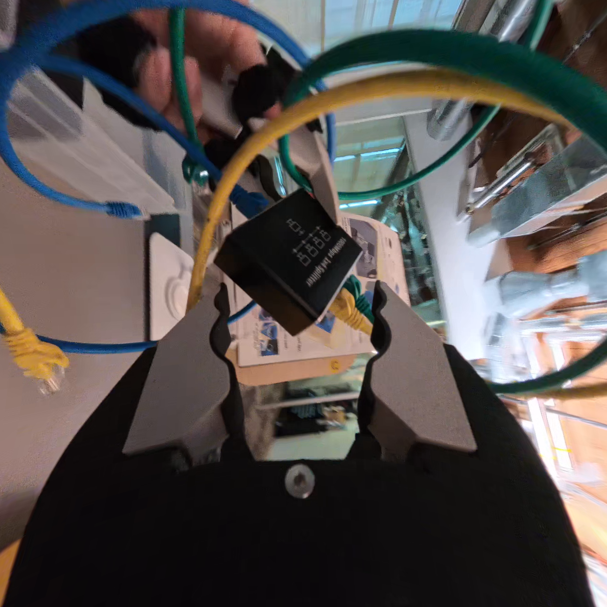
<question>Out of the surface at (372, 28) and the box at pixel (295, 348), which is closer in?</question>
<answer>The box at pixel (295, 348).</answer>
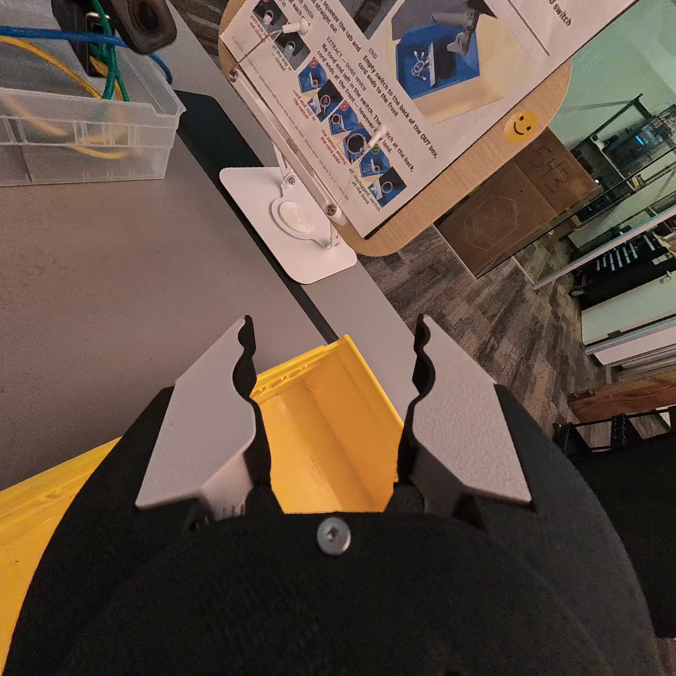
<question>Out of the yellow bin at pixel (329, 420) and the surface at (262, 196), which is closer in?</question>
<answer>The yellow bin at pixel (329, 420).</answer>
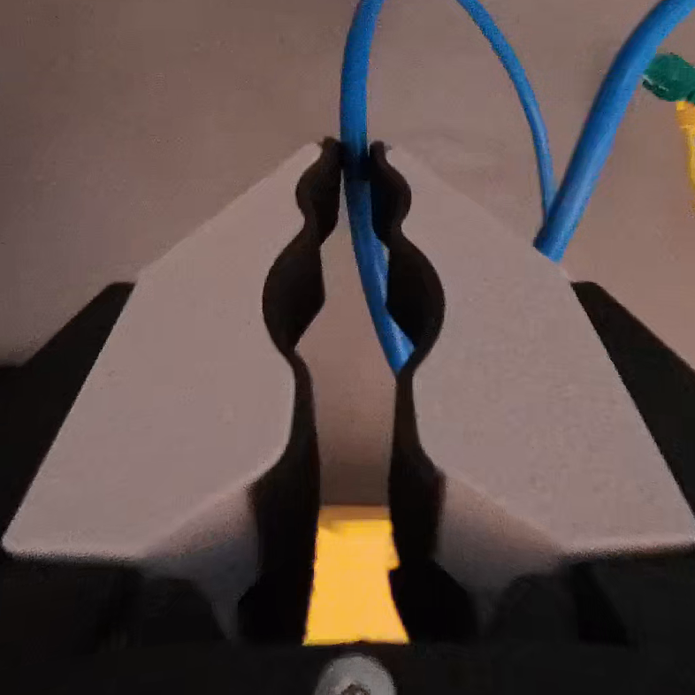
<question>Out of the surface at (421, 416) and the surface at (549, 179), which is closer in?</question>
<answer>The surface at (421, 416).</answer>
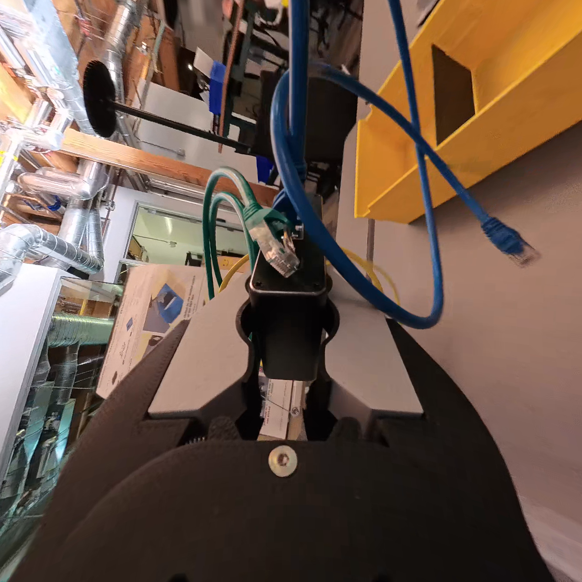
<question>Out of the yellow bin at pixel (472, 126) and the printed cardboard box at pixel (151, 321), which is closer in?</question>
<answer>The yellow bin.</answer>
